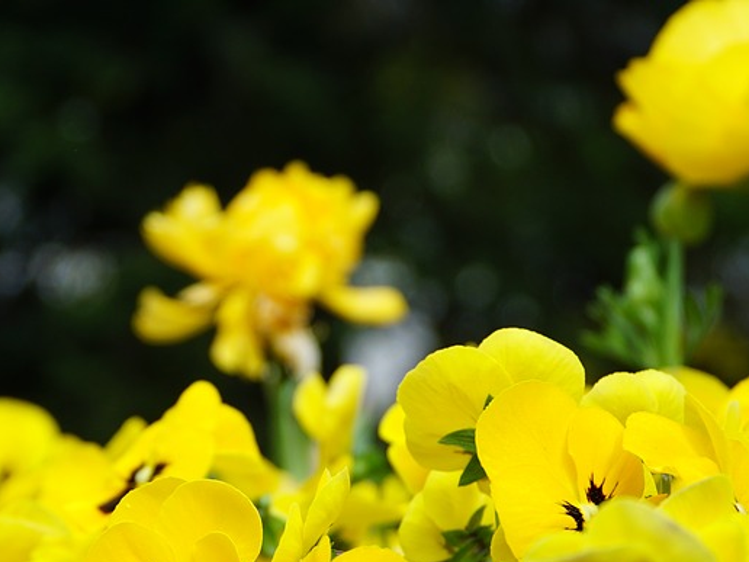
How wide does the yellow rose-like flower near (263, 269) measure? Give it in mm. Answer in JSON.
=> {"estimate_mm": 59}
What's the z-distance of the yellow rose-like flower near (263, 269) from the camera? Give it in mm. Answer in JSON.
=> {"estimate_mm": 600}
